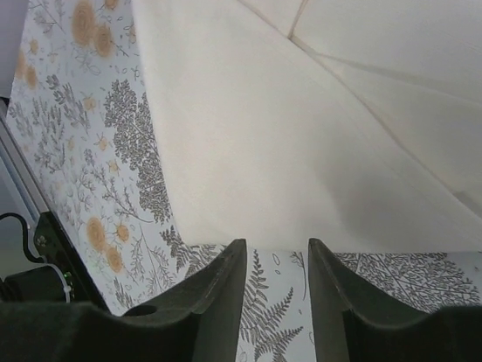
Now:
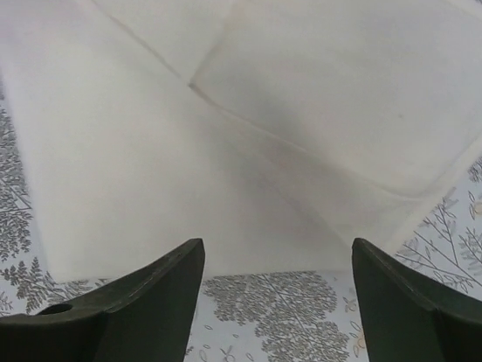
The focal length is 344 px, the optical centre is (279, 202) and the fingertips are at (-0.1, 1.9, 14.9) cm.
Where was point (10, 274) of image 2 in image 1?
[165, 236]
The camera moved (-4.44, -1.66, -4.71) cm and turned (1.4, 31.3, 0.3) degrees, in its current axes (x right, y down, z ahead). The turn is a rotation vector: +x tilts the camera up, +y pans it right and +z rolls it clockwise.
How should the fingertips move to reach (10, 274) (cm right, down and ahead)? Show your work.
Same point in image 1: (165, 236)
Lens distortion: small
With the camera's turn undone = (165, 236) rotated by (-1.4, -31.3, -0.3) degrees = (-127, 264)
Shift in x = -127 − 10 = -137 px
Pixels from centre = -127 − 279 = -406 px
Depth = (focal length × move right − pixels from centre × move ahead) / shift = (344 × (-4.44) − (-406) × (-4.71)) / (-137) = (-1527.36 − 1912.26) / (-137) = -3439.62 / (-137) = 25.1 cm
Right of the camera ≈ -20.0 cm
Down from the camera ≈ 5.4 cm
Offset = (right, down, depth) − fingertips = (-20.0, 5.4, 25.1) − (-0.1, 1.9, 14.9) = (-19.9, 3.5, 10.2) cm
If I closed now, would that point be between the fingertips? no
